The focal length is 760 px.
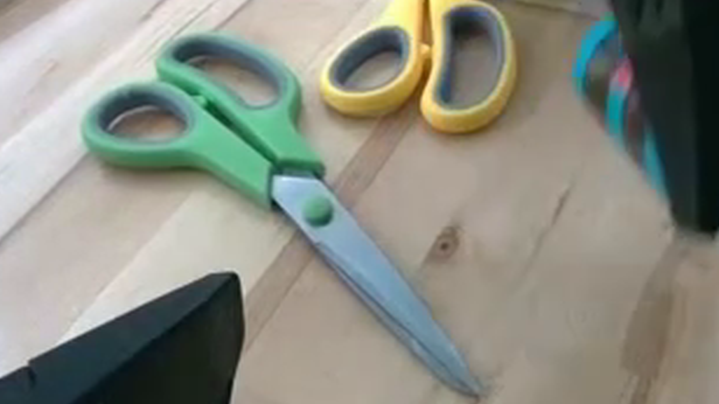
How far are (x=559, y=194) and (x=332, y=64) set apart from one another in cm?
10.7

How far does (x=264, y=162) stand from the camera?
270 millimetres

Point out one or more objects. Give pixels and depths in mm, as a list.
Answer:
- green scissors (257,180): 265 mm

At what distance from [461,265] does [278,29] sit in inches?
6.15

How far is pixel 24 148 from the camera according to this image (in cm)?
31.0

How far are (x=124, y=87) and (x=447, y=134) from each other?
0.427 feet

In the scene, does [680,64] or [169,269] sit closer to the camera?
[680,64]

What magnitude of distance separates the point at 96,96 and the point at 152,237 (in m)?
0.09

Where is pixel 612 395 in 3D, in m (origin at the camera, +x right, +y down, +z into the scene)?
(0.069, 0.053, 0.202)

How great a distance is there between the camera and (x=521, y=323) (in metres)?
0.22

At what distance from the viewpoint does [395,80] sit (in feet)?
0.94

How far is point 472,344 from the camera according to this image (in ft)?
0.72

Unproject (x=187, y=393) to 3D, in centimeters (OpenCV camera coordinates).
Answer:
(-2.0, 2.2, 9.2)

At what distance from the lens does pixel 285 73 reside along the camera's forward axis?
11.96 inches

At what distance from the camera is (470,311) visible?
0.23 meters

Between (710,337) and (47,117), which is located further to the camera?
(47,117)

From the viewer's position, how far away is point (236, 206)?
0.27m
